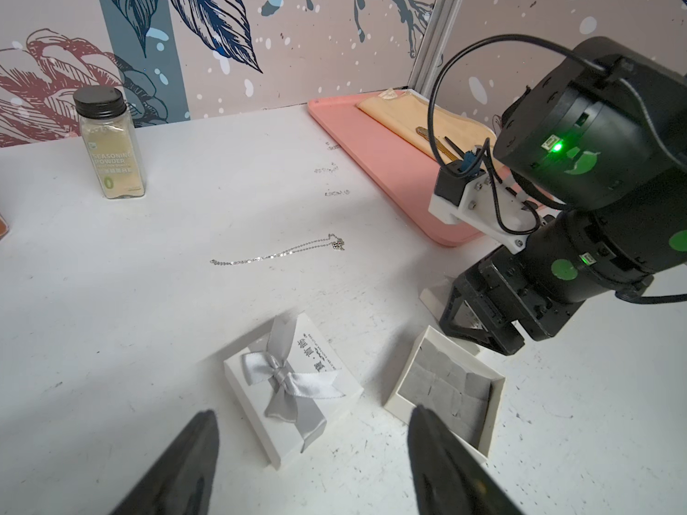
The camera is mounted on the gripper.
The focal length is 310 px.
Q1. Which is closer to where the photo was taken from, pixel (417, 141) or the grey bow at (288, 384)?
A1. The grey bow at (288, 384) is the nearer one.

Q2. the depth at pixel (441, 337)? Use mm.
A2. It's 289 millimeters away.

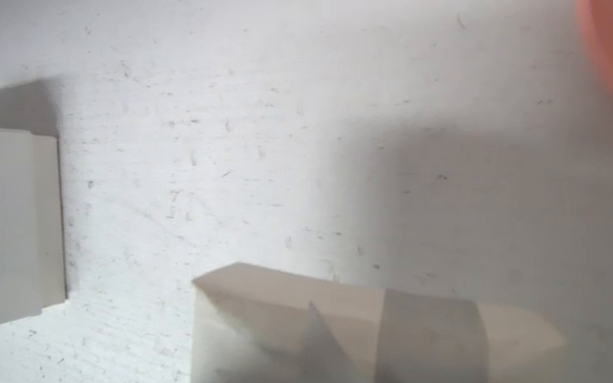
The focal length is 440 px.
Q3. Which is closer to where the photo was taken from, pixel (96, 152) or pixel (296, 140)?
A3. Pixel (296, 140) is the nearer one.

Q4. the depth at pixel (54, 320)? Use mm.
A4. It's 221 millimeters away.

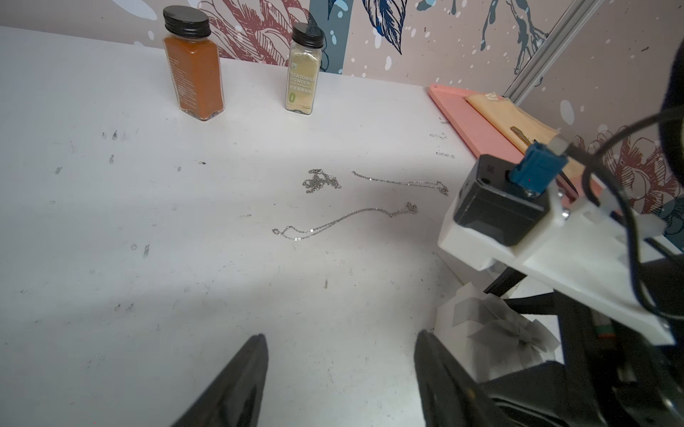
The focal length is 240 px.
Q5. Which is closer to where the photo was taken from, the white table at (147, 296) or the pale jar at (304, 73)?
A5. The white table is the nearer one.

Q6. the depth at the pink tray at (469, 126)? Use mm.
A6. It's 516 millimeters away.

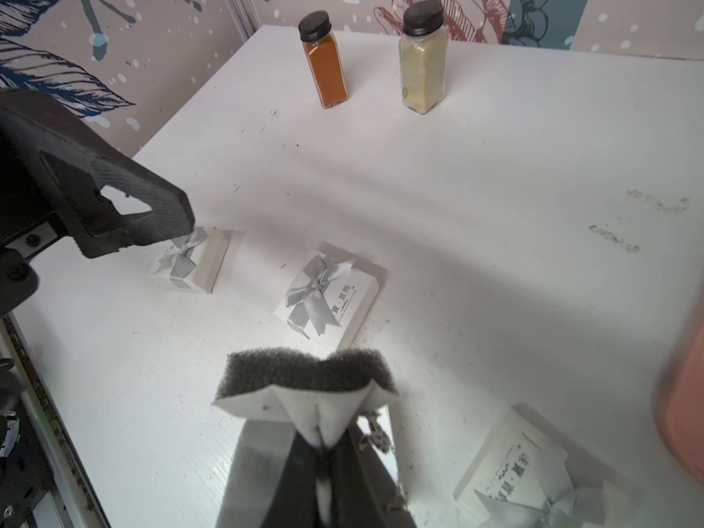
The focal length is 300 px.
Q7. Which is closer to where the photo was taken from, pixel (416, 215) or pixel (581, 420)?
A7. Pixel (581, 420) is the nearer one.

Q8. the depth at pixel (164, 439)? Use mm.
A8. It's 287 millimeters away.

